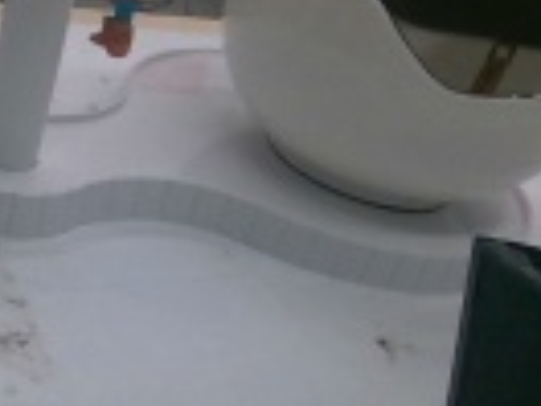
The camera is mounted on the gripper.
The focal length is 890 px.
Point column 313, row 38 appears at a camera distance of 0.30 metres.
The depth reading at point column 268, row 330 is 0.27 metres.
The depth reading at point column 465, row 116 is 0.30 metres.
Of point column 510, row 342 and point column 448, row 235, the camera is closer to point column 510, row 342.
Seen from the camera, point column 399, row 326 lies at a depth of 0.30 metres.
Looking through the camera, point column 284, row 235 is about 0.31 metres away.
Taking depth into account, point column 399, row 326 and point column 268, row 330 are 0.05 metres apart.
